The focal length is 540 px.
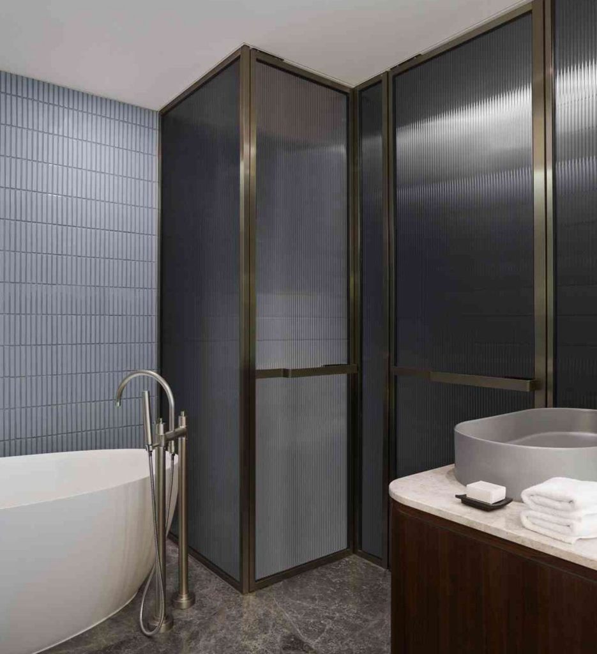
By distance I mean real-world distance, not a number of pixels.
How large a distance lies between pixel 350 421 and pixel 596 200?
159 centimetres

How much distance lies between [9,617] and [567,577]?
1850 millimetres

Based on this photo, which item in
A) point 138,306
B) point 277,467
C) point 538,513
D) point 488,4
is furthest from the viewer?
point 138,306

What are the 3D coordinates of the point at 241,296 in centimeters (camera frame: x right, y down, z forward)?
(-27, -14, 254)

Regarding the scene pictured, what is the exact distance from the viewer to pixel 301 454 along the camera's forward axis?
2.76m

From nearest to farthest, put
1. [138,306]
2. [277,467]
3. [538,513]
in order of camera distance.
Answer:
[538,513] → [277,467] → [138,306]

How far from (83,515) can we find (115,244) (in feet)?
5.27

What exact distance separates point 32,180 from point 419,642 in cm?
273

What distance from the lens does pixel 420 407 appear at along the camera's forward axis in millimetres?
2545

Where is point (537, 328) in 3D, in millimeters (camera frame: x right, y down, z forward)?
(913, 6, 2064)

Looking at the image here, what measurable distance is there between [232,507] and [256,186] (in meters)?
1.56

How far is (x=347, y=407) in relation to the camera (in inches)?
115

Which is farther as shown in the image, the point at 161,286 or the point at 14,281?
the point at 161,286

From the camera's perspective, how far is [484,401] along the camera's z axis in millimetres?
2262

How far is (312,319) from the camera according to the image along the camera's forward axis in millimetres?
2781

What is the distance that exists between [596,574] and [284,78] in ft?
8.02

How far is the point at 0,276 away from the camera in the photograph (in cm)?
274

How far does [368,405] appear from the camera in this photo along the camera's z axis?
9.43ft

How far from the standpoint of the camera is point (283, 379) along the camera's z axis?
2.69 meters

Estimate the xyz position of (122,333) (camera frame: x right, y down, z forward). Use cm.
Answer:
(-102, 4, 313)

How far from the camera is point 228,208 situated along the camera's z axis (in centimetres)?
266

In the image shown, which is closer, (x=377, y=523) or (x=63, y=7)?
(x=63, y=7)

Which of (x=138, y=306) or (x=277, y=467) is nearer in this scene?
(x=277, y=467)
